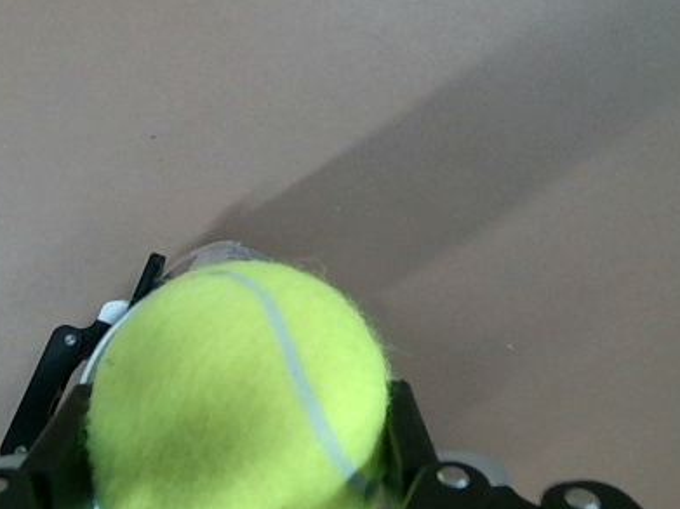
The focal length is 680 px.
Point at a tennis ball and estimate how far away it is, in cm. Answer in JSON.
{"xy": [240, 400], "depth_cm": 13.1}
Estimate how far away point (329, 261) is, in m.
0.379
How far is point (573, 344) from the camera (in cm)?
38.3
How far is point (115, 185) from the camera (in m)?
0.376
